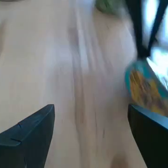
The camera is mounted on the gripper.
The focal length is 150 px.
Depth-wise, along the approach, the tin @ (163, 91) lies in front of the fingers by 0.4 inches.
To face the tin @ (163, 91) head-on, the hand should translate 2.1 inches to the right and 0.4 inches up.
